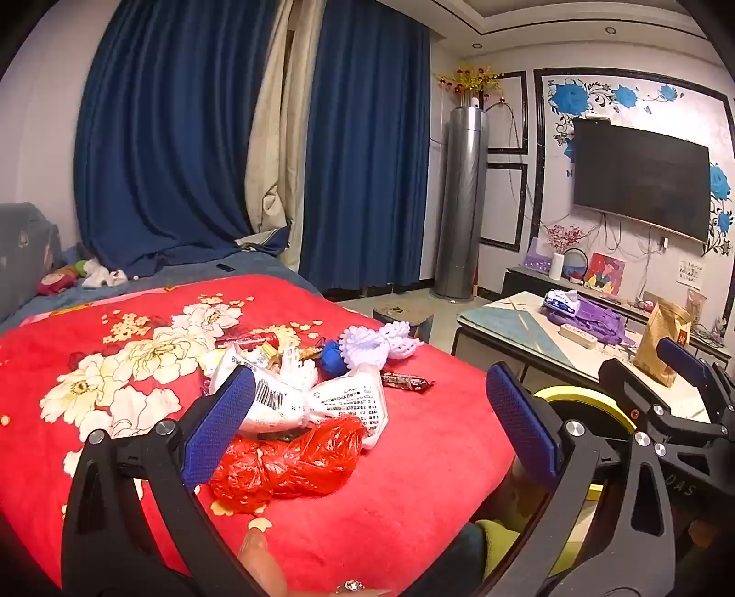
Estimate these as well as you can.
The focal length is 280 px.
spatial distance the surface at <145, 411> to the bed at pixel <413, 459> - 28 cm
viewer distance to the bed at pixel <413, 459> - 23 cm
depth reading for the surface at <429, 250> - 262 cm
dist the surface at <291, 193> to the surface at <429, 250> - 146 cm
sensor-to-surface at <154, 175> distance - 117 cm
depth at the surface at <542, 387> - 74 cm
